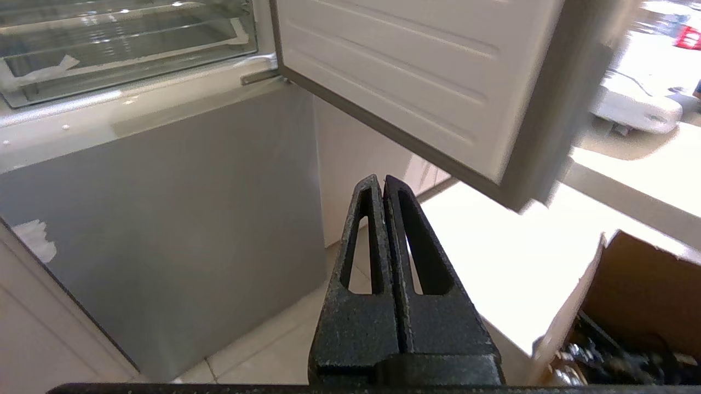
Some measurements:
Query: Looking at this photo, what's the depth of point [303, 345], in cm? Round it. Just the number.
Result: 109
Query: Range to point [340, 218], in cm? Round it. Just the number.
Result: 133
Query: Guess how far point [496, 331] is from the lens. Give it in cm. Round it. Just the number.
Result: 111
